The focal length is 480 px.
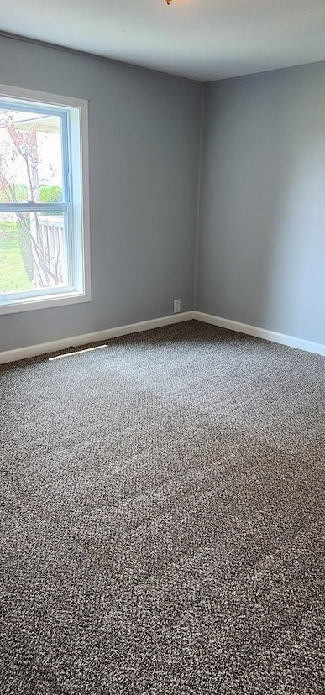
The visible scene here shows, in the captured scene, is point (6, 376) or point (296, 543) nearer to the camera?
point (296, 543)

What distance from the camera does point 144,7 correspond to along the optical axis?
2610 millimetres

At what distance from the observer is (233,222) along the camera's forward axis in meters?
4.67

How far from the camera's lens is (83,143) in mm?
3859

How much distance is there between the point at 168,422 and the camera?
2970 millimetres

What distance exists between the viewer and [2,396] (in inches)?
129

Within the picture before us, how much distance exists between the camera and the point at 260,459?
2.60 meters

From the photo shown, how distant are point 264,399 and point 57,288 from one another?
2.01m

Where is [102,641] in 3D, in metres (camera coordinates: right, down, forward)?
(-0.19, 0.94, 1.58)

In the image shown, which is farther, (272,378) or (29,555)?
(272,378)

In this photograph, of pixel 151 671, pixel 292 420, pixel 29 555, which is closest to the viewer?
pixel 151 671

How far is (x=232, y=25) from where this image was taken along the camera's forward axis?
2.88 m

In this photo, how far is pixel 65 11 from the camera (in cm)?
274

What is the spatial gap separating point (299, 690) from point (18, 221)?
11.3ft

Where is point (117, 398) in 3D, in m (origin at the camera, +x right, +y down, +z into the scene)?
(-0.30, 0.34, 3.27)

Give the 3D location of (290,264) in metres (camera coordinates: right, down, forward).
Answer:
(1.15, -0.75, 4.31)

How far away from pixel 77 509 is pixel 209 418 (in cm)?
112

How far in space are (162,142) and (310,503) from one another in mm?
3470

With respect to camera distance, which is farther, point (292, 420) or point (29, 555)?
point (292, 420)

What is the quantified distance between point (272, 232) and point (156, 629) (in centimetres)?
354

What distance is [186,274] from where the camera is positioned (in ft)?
16.6

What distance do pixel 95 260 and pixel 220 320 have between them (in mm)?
1517

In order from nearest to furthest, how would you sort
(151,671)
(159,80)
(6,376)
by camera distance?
(151,671)
(6,376)
(159,80)
